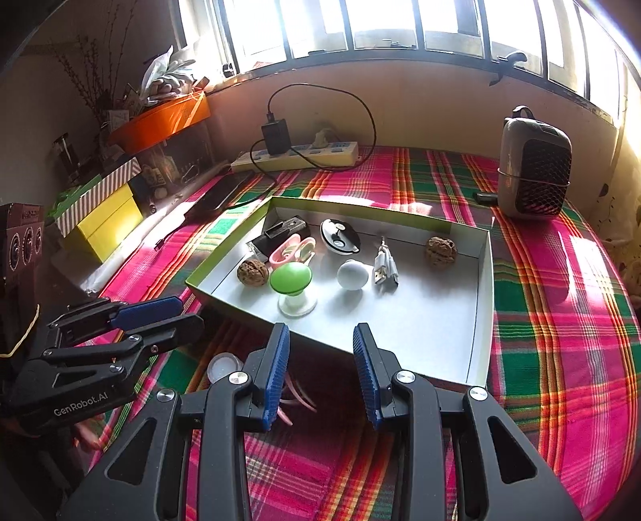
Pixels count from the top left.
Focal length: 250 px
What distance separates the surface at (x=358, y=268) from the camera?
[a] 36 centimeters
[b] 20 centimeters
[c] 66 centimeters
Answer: b
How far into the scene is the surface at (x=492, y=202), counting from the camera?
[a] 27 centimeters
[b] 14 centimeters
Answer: a
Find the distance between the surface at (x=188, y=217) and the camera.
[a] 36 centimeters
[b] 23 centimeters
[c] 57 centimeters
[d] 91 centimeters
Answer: a
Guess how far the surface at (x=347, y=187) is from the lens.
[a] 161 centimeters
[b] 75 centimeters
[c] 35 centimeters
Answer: c
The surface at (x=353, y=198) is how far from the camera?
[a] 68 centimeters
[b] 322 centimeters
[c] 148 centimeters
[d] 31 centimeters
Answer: d
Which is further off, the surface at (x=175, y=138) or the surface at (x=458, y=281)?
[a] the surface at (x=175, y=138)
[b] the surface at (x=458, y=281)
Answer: a
